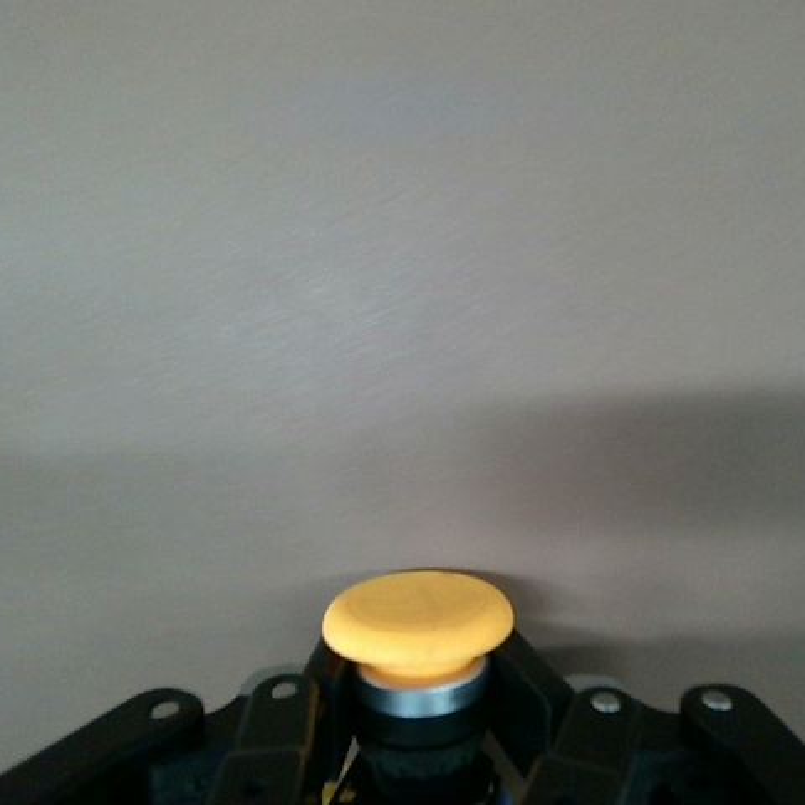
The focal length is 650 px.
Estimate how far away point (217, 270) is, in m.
0.16
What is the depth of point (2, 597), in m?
0.17
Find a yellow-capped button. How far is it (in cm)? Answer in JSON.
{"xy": [418, 624], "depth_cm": 12.9}
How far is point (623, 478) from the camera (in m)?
0.15
